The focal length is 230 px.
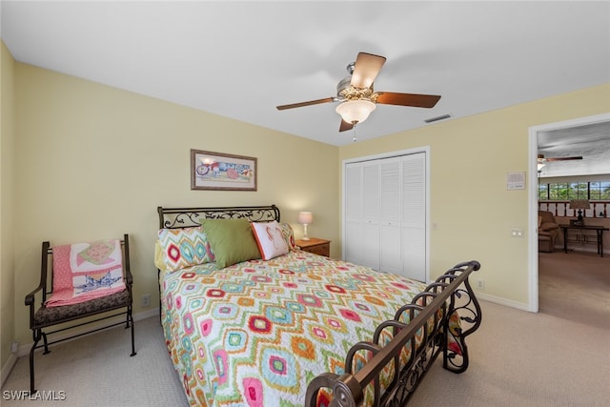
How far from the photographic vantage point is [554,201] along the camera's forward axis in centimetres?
708

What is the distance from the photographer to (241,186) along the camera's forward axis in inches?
134

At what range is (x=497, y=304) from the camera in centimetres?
301

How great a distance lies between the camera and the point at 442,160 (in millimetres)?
3473

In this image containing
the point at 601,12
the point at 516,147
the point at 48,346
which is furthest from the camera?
the point at 516,147

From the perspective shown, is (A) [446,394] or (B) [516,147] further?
(B) [516,147]

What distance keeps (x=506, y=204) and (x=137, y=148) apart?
4.41 metres

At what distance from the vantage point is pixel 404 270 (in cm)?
392

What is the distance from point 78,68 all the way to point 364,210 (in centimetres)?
416

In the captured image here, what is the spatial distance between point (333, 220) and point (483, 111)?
2.90 m

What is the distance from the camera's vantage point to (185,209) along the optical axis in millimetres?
2889

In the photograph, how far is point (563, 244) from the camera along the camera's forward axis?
6289 mm

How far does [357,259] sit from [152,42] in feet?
13.9

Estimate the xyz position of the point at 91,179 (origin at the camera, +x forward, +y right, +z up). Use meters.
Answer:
(2.32, -2.10, 0.24)

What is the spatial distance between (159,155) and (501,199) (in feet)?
13.8

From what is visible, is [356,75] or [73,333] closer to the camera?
[356,75]

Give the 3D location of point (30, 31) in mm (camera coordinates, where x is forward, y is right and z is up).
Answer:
(1650, -1926, 1206)

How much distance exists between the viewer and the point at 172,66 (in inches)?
81.0

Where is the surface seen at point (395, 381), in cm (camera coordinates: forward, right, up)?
(108, 42, -82)

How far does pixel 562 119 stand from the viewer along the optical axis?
2.56 m

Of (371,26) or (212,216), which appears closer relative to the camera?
(371,26)

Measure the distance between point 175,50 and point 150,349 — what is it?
2558 millimetres

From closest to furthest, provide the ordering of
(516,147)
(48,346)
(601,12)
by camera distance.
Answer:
(601,12)
(48,346)
(516,147)
